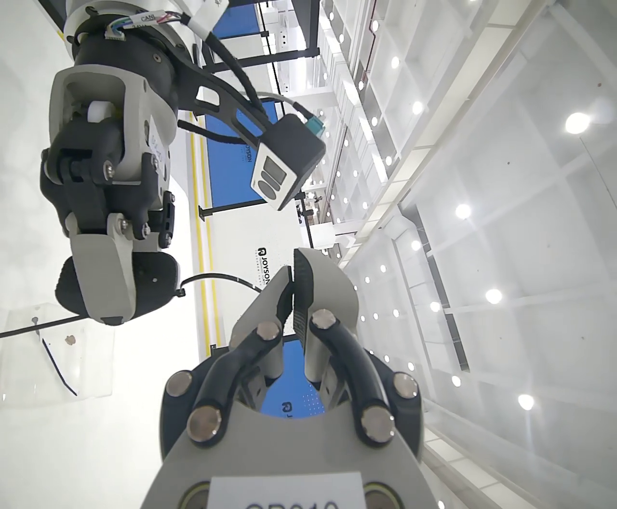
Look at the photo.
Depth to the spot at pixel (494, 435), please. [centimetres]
Approximately 267.0 cm.

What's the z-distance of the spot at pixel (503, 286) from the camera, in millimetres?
Approximately 2489 mm.

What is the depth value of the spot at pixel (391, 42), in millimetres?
Approximately 3081 mm.

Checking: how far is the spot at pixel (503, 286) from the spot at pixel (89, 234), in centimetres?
Approximately 331.2 cm.

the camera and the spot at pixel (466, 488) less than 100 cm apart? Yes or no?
No.

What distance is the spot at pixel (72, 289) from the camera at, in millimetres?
Approximately 109 mm.

